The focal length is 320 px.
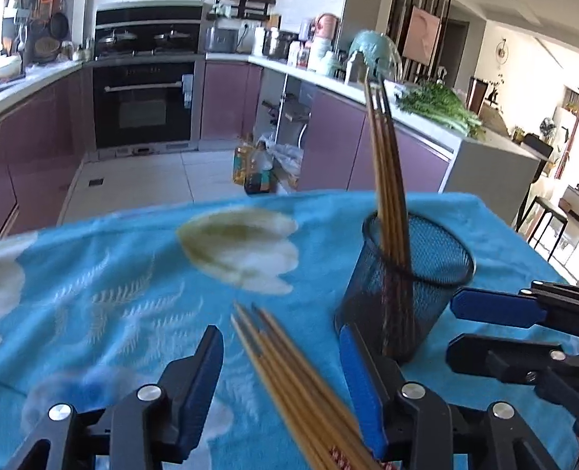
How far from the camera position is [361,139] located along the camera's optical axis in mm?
1116

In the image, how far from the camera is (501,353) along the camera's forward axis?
0.100 m

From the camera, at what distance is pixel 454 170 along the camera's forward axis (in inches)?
29.63

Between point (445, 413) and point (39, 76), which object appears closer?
point (445, 413)

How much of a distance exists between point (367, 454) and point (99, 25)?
9.590 ft

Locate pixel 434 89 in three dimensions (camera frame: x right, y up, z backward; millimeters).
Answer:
(472, 478, -868)

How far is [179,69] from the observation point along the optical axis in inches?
77.95

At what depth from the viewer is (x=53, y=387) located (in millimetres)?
157

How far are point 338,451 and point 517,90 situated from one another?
589.6 centimetres

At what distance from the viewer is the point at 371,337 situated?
0.227m

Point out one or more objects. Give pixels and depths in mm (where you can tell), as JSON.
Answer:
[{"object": "black mesh cup", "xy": [359, 300]}, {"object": "blue flowered tablecloth", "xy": [71, 331], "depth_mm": 199}]

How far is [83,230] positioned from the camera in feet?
0.908

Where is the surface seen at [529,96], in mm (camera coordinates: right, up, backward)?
(4218, 2493, -3936)

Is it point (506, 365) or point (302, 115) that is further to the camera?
point (302, 115)

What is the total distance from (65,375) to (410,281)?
0.250 metres

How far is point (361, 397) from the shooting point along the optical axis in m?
0.085

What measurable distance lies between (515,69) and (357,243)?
565.1cm

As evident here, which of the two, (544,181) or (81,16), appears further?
(544,181)
